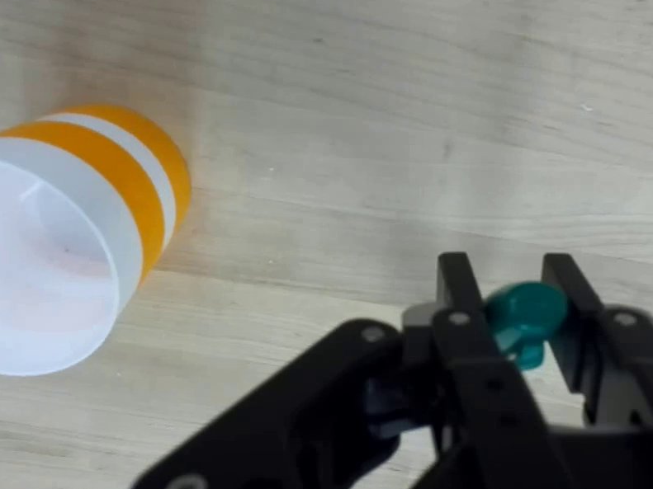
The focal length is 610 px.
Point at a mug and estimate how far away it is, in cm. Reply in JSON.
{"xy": [22, 223], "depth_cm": 23.7}
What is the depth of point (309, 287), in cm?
27.8
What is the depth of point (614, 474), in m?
0.087
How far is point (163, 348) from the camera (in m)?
0.290
